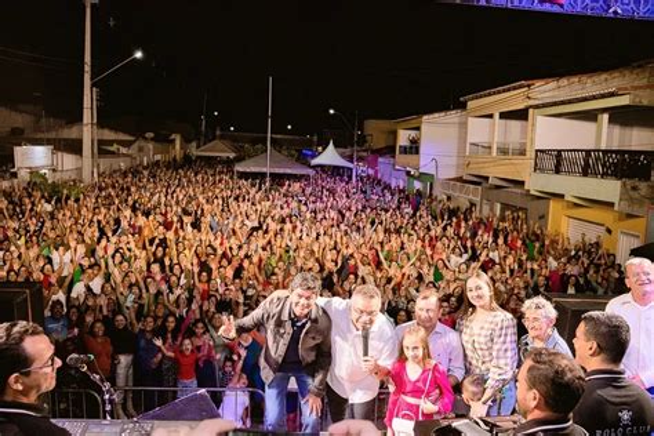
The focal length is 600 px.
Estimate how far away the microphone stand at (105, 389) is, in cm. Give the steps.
Edge pixels: (84, 355), (114, 413)
Real span ≈ 35.4 cm
Span in the image = √((114 - 84)² + (413 - 355)²) = 65 px
Depth = focal length × real span / span in the image = 600 × 35.4 / 65 = 326.8 cm
